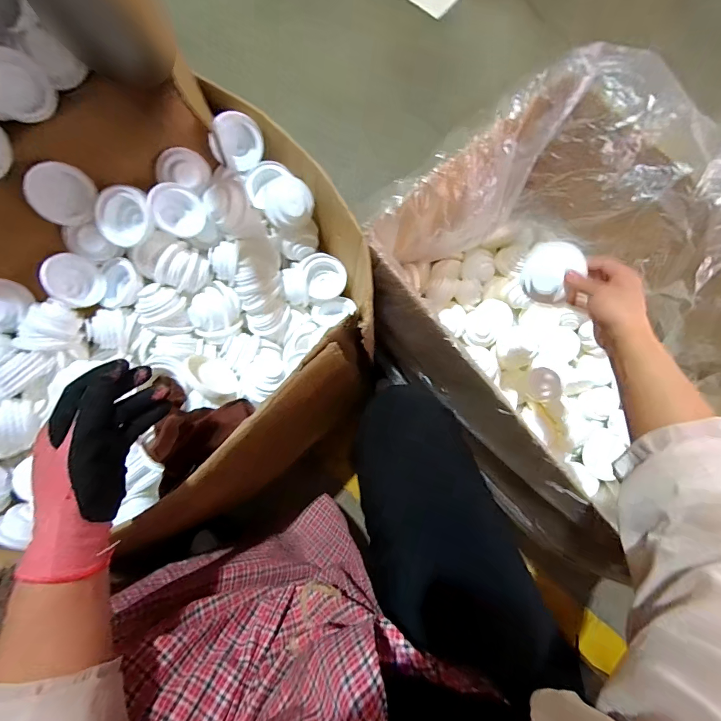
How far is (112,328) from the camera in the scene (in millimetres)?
520

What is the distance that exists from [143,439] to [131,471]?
0.136 ft

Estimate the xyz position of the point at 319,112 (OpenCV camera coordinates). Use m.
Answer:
(-0.146, -0.883, 1.272)

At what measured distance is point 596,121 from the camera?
0.518 m

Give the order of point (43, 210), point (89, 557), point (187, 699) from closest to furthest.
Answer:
point (89, 557) → point (187, 699) → point (43, 210)

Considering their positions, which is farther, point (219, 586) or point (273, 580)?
point (273, 580)

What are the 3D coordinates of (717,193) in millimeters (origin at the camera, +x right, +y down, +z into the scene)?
(491, -230, 493)

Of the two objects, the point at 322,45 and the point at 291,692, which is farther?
the point at 322,45

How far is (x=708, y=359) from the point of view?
2.035 ft

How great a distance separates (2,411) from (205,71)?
1.119m

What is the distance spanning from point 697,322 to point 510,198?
0.361 m

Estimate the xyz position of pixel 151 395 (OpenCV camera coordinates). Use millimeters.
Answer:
(-209, 35, 358)

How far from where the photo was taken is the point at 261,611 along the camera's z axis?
17.08 inches

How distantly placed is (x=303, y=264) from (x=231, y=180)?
0.160 metres

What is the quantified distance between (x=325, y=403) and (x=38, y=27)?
1.909ft

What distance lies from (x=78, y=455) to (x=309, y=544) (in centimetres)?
44.2

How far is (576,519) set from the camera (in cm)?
45.8

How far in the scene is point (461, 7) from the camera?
3.916ft

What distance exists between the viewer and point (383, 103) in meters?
1.316

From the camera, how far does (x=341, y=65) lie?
4.014 ft

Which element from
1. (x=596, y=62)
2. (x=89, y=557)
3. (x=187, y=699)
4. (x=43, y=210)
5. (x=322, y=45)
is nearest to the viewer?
(x=89, y=557)

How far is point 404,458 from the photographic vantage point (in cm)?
64.2

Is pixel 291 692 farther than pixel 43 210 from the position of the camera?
No
